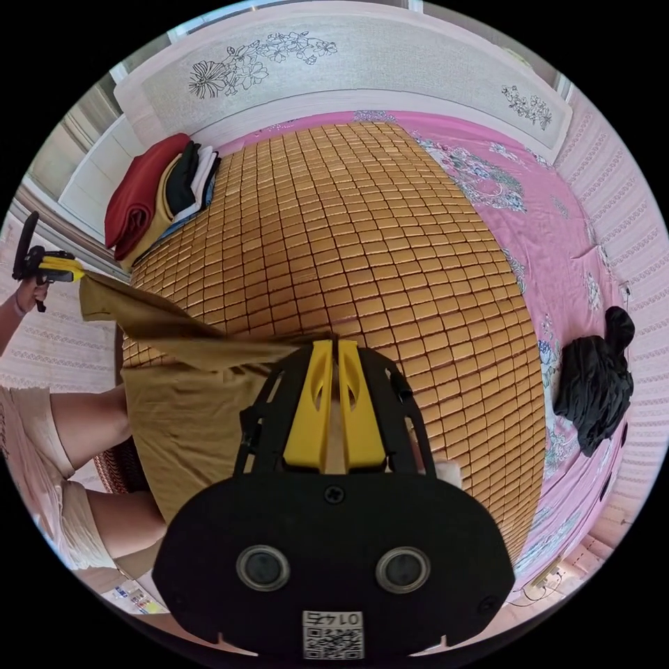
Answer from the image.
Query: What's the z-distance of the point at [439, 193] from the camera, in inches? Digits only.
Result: 11.7
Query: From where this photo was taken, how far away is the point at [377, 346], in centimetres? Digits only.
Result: 26.0
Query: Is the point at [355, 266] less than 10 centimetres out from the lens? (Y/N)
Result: N
